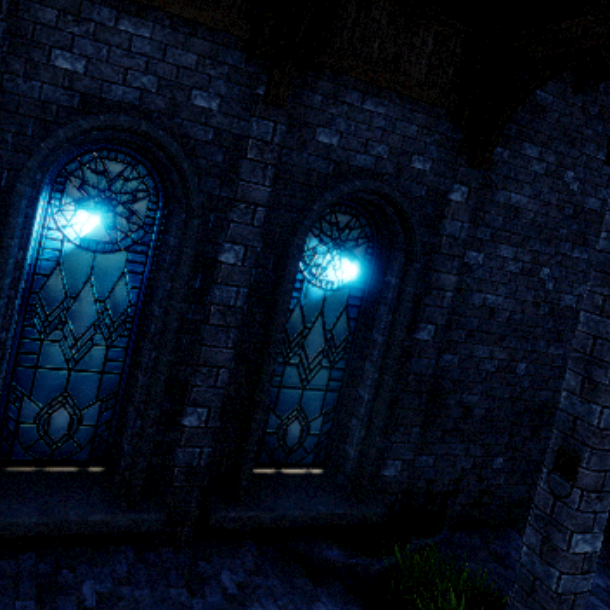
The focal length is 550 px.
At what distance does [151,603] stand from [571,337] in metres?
7.05

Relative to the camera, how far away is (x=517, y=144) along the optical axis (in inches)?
307

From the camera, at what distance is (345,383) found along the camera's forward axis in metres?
8.04

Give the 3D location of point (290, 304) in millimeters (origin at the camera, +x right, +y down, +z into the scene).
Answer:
(-187, -49, 6815)

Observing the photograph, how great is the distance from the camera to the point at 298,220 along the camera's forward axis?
648cm

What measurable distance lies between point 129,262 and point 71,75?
2.14 m

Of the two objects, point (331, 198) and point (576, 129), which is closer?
point (331, 198)

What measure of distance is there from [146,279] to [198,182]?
4.35 ft

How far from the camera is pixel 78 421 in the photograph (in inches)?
257

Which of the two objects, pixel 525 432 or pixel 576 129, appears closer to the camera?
pixel 576 129

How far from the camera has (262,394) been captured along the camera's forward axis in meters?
6.73

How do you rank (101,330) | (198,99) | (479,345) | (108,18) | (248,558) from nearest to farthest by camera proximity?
(108,18)
(198,99)
(101,330)
(248,558)
(479,345)

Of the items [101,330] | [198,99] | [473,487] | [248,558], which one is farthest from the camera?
[473,487]

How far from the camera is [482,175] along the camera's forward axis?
7.67 m

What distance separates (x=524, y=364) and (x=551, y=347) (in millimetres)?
594

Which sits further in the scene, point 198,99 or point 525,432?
point 525,432

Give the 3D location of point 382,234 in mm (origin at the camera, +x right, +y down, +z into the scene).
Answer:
(1044, -993, 7559)

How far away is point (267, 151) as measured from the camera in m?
6.16

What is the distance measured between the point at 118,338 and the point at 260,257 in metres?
1.90

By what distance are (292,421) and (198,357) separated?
194 cm

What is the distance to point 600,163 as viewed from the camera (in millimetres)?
8592

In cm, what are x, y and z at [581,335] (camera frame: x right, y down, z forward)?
(265, 25, 559)

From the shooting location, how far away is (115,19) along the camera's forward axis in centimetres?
515
